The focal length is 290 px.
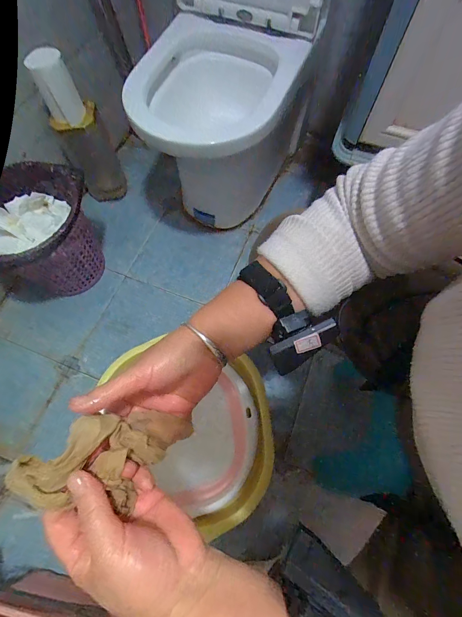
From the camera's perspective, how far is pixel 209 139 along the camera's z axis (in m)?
1.02

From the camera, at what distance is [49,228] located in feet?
2.29

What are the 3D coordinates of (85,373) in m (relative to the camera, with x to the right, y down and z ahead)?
(-0.385, 0.171, 0.770)

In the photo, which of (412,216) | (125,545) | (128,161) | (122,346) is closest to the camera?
(125,545)

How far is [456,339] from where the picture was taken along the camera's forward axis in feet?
0.72

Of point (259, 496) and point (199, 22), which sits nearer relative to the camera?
point (259, 496)

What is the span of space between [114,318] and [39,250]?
267mm

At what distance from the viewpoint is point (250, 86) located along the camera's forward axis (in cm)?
79.1

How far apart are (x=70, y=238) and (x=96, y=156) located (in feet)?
1.14

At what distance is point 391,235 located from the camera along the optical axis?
0.804ft

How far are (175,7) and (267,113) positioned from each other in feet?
1.08

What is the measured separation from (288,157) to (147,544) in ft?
3.55

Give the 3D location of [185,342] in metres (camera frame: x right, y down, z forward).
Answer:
(-0.042, 0.032, 0.270)

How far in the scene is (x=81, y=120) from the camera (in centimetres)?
74.0

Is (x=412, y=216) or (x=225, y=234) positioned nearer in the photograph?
(x=412, y=216)

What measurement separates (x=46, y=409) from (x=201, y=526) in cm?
50.3

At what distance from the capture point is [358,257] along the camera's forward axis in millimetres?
281

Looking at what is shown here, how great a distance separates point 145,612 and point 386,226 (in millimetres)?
326

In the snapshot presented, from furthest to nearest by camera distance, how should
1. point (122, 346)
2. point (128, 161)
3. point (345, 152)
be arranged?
point (128, 161), point (122, 346), point (345, 152)

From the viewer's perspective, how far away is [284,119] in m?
0.88

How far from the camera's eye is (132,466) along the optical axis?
0.24 m

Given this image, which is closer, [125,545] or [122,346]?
[125,545]

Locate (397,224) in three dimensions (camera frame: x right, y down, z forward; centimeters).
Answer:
(13.4, -6.8, 23.5)
